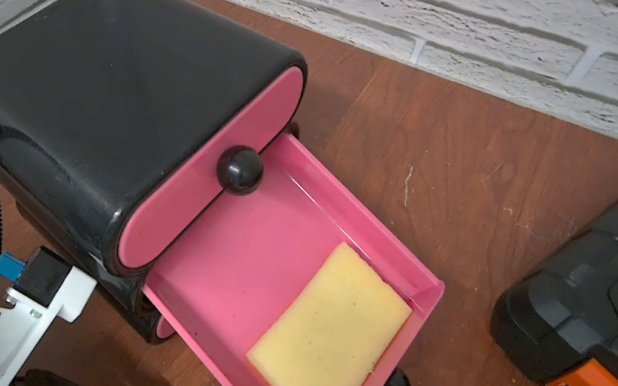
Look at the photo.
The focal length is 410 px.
### Pixel column 534, row 159: how much farther than pixel column 153, row 334? Round it.
The gap is 0.21 m.

### What's the distance to pixel column 492, row 116 from the camera position? Round it.
Its depth is about 0.55 m.

### Can you tell how far pixel column 282, row 75 is from the camera? Round it.
The depth is 0.30 m.

### Which sits in front relative to the camera, pixel column 94, row 73 or pixel column 320, row 25?
The nearer one is pixel column 94, row 73.

### What distance is pixel column 105, row 19 from the camera at? Round it.
Roughly 0.30 m from the viewpoint.

